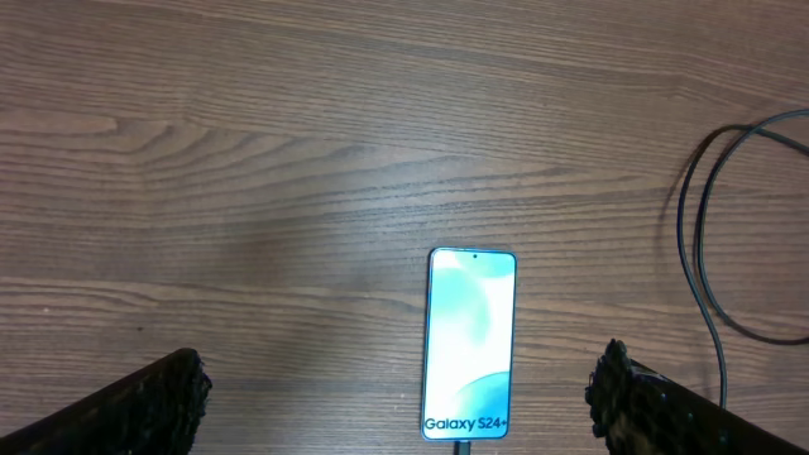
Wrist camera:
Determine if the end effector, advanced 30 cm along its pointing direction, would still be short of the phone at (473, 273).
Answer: nope
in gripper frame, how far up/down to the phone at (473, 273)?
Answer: down 11.3 cm
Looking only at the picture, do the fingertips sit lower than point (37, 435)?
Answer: nope
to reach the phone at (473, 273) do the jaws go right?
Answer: yep
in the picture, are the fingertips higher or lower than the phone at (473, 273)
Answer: lower
